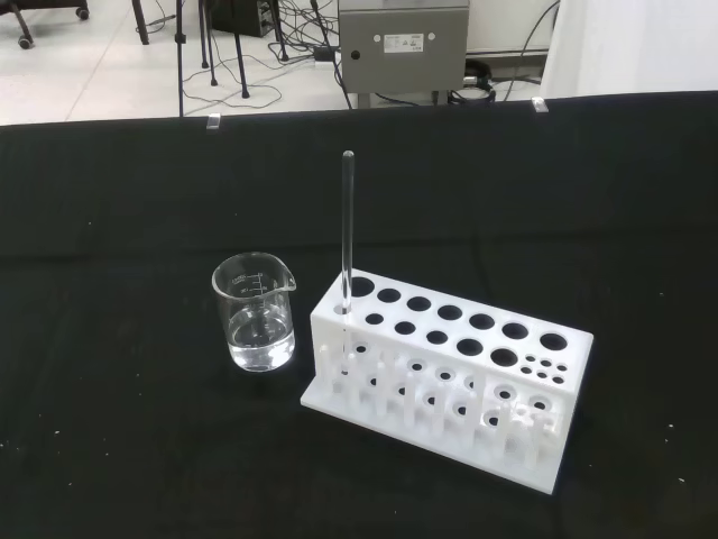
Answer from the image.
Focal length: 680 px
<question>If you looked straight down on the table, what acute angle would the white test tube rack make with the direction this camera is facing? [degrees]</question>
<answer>around 64°</answer>
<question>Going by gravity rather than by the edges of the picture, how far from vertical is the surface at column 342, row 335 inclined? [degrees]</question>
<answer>around 13°</answer>
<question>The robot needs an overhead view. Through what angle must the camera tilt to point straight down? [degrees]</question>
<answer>around 50°</answer>
